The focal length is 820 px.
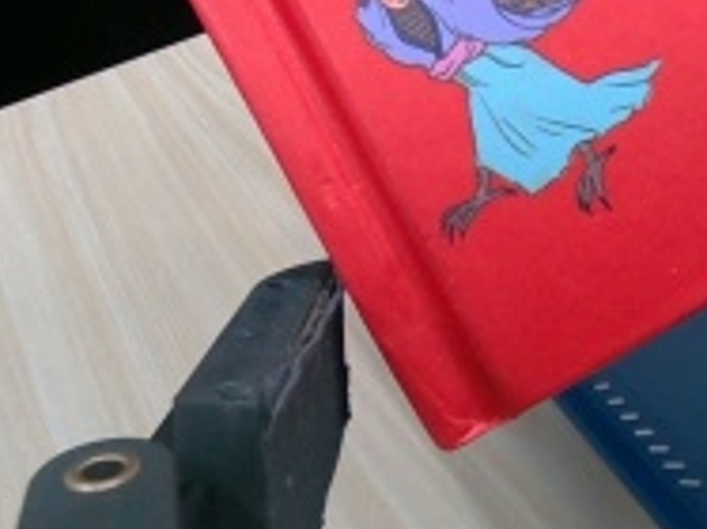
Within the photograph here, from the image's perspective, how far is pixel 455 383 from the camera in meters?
0.096

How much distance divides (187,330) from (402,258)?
0.741 feet

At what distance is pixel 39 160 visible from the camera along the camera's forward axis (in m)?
0.397

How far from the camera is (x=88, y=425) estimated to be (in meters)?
0.288

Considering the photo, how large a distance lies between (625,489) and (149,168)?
248 millimetres

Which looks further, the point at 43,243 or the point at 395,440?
the point at 43,243

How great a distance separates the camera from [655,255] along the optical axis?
9.1 cm

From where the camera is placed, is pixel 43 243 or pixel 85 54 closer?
pixel 43 243

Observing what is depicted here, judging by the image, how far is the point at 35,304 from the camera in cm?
33.2

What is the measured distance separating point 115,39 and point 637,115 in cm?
94.4

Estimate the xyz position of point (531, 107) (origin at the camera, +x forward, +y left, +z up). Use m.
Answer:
(0.091, -0.020, 0.018)

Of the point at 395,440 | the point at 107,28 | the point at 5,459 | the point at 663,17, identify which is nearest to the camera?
the point at 663,17

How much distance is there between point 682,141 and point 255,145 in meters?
0.304

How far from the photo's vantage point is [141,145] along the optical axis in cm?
39.3

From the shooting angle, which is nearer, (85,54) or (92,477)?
(92,477)

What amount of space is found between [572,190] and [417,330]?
0.024 meters

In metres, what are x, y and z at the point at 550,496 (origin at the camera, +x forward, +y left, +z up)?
(0.239, -0.059, -0.069)

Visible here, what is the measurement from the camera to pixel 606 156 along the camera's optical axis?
9.0 cm

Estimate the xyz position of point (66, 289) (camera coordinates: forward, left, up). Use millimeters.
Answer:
(336, 109, -9)

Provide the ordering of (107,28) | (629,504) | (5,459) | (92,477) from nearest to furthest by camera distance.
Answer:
(92,477) → (629,504) → (5,459) → (107,28)

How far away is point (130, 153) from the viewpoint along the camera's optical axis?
0.389m

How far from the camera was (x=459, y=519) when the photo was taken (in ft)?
0.788

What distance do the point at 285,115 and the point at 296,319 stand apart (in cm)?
2.3
